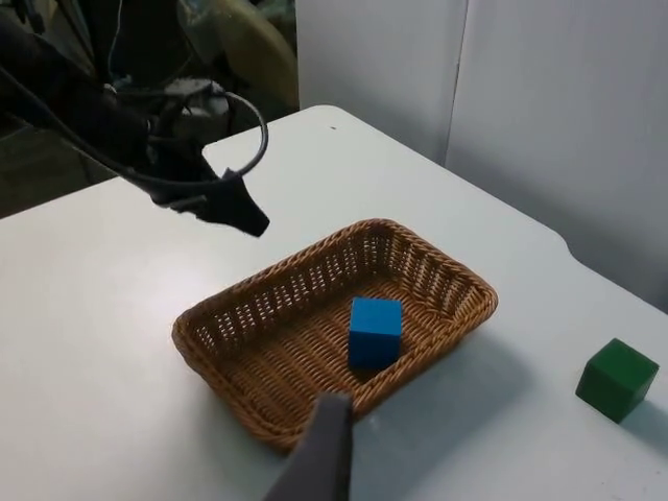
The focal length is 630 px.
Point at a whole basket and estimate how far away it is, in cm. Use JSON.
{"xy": [261, 339], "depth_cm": 68.5}
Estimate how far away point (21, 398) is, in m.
0.64
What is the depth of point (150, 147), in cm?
54.1
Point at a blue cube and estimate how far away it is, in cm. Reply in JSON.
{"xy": [375, 330], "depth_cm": 62.3}
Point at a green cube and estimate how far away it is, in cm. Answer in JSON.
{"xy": [618, 379], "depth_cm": 60.5}
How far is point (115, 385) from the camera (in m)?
0.65
